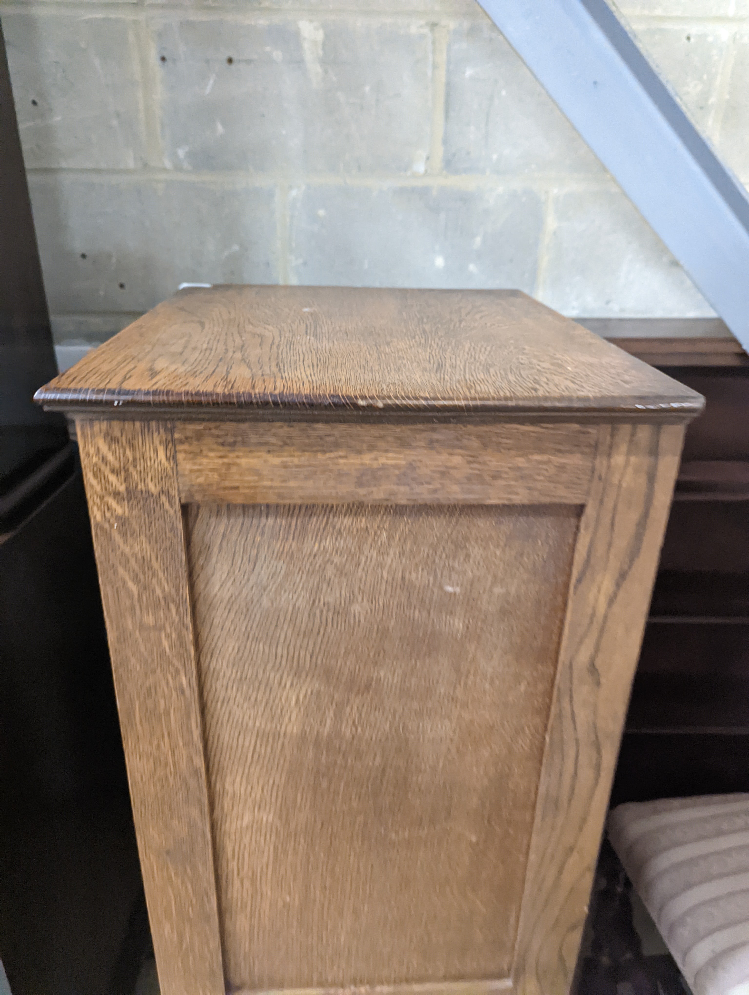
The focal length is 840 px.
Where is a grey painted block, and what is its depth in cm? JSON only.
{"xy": [294, 94], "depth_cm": 128.1}
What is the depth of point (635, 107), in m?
1.04
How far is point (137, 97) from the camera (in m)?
1.27
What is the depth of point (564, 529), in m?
0.88
